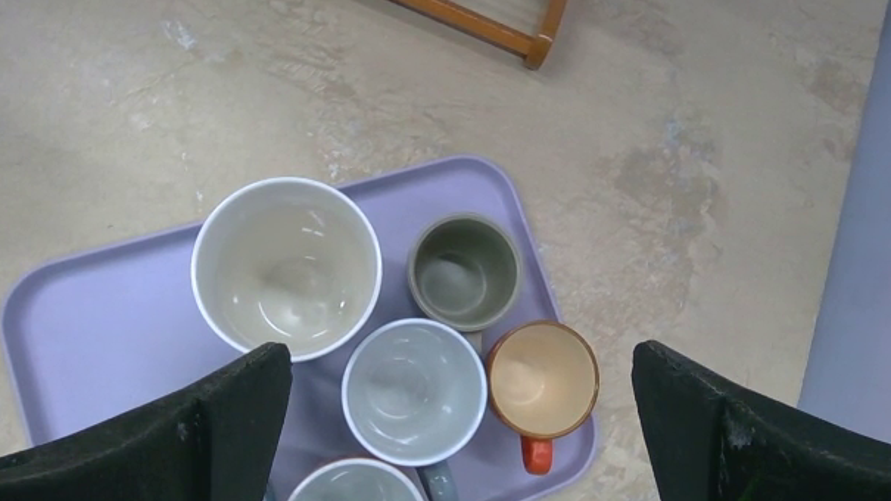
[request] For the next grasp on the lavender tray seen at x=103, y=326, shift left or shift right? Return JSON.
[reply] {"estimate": "left"}
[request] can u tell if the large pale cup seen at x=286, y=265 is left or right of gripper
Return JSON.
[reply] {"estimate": "left"}
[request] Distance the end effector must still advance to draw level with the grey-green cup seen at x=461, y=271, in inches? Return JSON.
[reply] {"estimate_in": 6.2}
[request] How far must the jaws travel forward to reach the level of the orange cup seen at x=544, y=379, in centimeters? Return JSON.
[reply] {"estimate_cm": 10.3}
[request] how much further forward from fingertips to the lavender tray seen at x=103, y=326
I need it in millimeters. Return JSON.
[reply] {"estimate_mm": 109}
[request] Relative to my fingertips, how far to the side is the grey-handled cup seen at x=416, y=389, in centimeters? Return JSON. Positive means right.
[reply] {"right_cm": -2.8}
